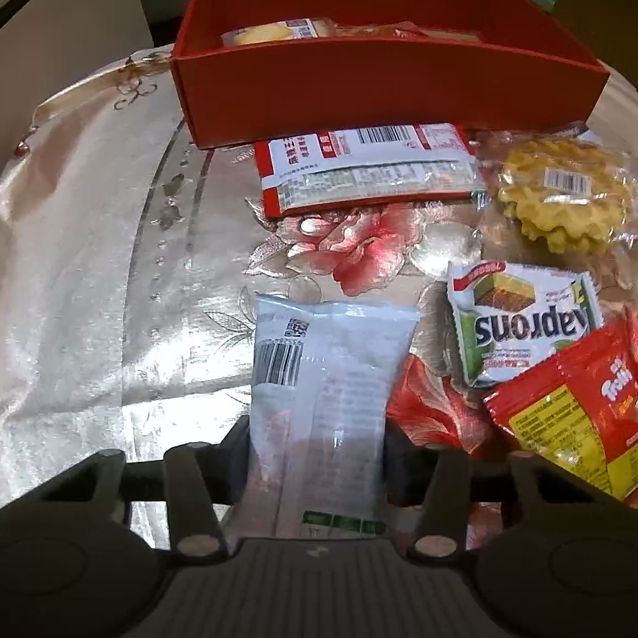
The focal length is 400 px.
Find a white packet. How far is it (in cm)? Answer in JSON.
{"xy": [327, 362], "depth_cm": 14.3}
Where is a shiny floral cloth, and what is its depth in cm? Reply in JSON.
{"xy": [124, 247], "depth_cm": 20.1}
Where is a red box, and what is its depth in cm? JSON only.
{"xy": [525, 73], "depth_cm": 18.9}
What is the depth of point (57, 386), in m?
0.171
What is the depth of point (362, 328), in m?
0.152
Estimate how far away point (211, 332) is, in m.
0.182
